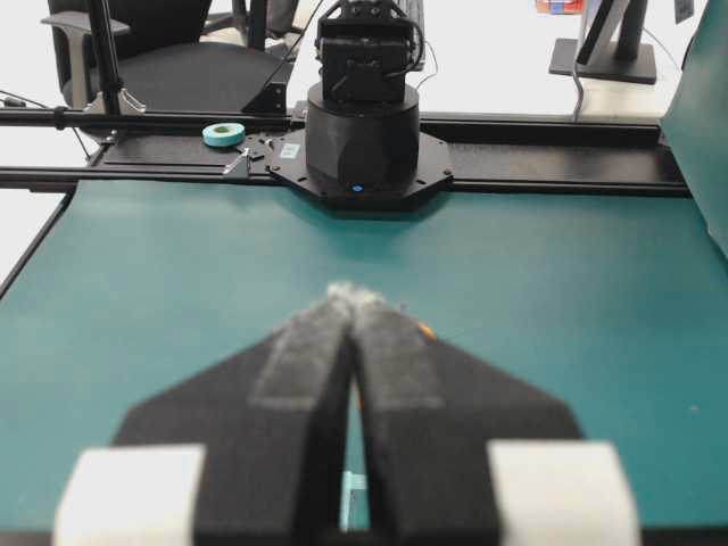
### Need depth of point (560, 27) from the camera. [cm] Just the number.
190.9

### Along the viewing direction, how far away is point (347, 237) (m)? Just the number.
0.801

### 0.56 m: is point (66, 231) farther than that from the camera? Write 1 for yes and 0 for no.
1

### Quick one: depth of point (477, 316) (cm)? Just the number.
68.0

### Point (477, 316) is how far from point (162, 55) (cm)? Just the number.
172.5

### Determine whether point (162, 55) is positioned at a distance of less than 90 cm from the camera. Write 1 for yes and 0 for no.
0

